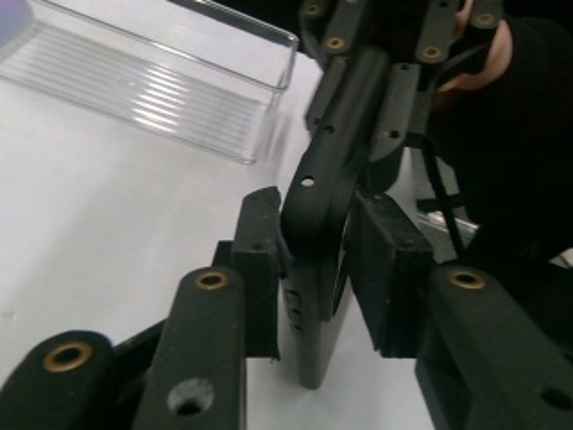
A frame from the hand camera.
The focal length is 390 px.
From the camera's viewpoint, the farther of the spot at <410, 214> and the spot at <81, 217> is the spot at <410, 214>.
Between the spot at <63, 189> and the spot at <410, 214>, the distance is 27.6 cm.
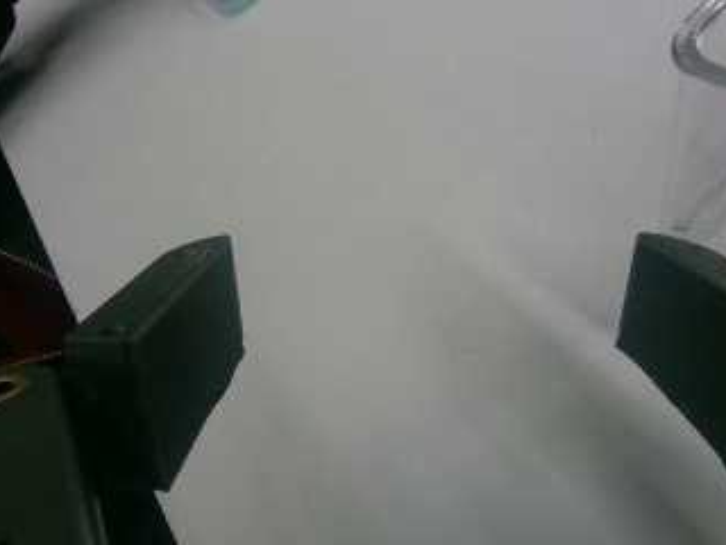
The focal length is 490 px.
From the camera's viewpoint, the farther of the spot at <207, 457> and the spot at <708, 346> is the spot at <207, 457>.
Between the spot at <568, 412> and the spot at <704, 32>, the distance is 14.2 cm.
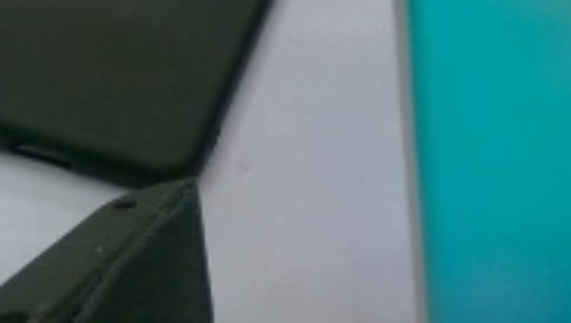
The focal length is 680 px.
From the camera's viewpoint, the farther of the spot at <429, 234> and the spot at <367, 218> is the spot at <367, 218>.
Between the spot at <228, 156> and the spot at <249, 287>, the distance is 4.5 cm.
